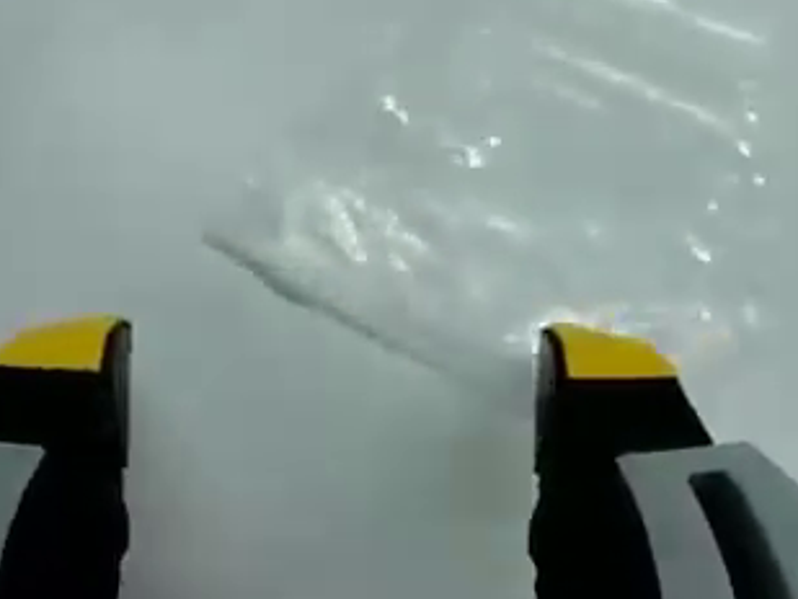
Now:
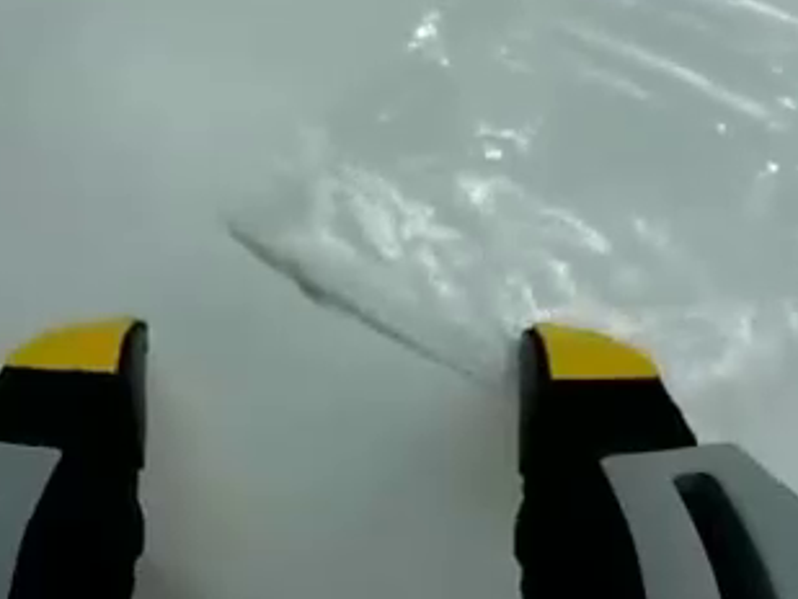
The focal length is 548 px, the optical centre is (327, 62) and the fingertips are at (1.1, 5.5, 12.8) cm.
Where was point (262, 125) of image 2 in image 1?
[238, 135]
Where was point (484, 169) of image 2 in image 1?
[450, 178]
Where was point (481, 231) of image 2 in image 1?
[447, 236]
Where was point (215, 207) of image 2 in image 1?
[192, 212]
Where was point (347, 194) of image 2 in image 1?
[318, 202]
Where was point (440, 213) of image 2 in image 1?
[406, 219]
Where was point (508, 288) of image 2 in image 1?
[476, 291]
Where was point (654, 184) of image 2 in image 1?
[616, 193]
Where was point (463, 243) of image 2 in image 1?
[430, 248]
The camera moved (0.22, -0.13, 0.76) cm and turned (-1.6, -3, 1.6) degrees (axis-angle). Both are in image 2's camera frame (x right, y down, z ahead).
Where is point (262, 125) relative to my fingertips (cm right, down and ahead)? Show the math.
In image 1: (238, 135)
Lens distortion: small
With the camera's turn undone = (238, 135) rotated by (1.6, 3, -1.6) degrees = (269, 121)
Shift in x = 269 − 262 = 7 px, too small to triangulate
Estimated depth ≈ 18.1 cm
Right of the camera = (x − centre x) × depth / focal length = (262 − 327) × 18.1 / 548 = -2.1 cm
Down from the camera = (y − centre y) × depth / focal length = (125 − 62) × 18.1 / 548 = 2.1 cm
Offset = (right, down, depth) − fingertips = (-2.1, 2.1, 18.1) − (1.1, 5.5, 12.8) = (-3.2, -3.4, 5.3) cm
Would closing now pinch that exact spot? no
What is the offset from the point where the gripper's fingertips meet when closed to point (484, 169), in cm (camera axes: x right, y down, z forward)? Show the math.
In image 1: (450, 178)
Lens distortion: small
With the camera's turn undone = (450, 178) rotated by (1.6, 3, -1.6) degrees = (483, 160)
Shift in y = 160 − 169 = -9 px, too small to triangulate
Estimated depth ≈ 16.1 cm
Right of the camera ≈ 4.8 cm
Down from the camera ≈ 3.3 cm
Offset = (right, down, depth) − fingertips = (4.8, 3.3, 16.1) − (1.1, 5.5, 12.8) = (3.7, -2.2, 3.3) cm
Would closing now pinch that exact spot? no
